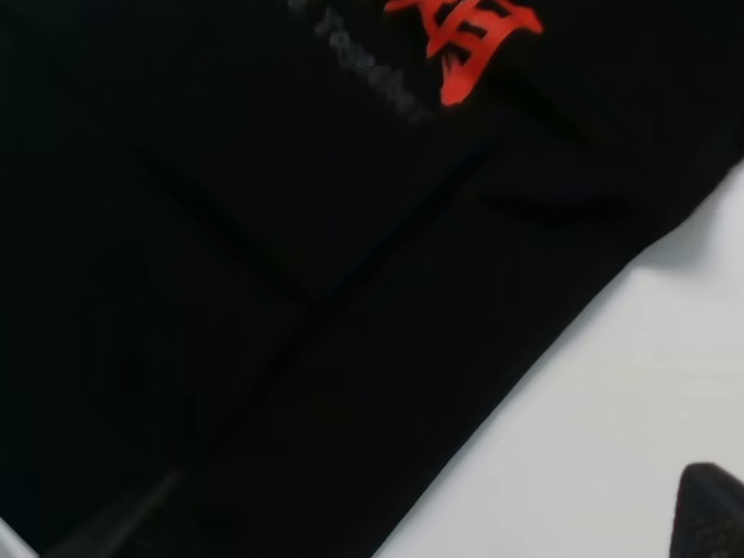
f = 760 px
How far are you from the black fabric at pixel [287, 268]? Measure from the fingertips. About 8.6 in
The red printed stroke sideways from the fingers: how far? 0.8 in to the right
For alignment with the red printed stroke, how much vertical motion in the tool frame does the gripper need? 1.3 in up
